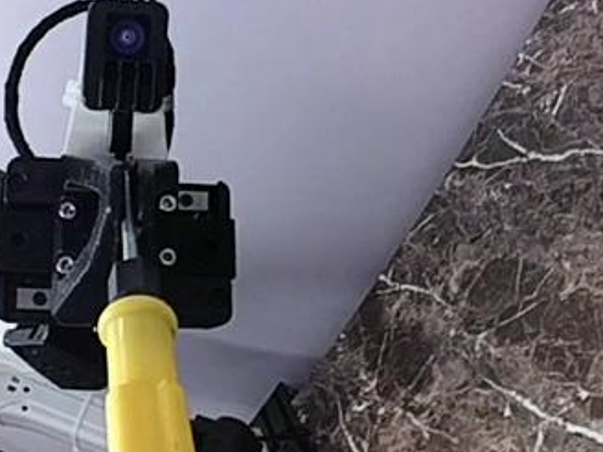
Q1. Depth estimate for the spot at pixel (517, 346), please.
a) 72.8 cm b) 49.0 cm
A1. b)

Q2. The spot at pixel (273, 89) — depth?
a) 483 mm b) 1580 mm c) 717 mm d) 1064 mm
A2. c)

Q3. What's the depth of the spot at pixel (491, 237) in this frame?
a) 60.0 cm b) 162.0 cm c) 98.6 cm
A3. a)

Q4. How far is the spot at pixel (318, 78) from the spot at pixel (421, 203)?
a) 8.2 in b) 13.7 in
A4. a)

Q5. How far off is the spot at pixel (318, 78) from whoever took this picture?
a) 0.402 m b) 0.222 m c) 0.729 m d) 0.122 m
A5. c)

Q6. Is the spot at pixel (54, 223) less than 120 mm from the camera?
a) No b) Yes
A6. a)

